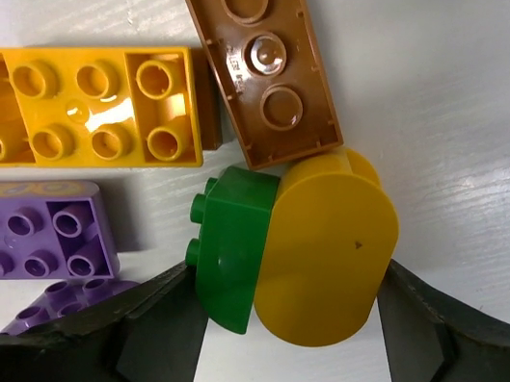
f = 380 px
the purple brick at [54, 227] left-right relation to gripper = left
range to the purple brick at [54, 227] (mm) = 125
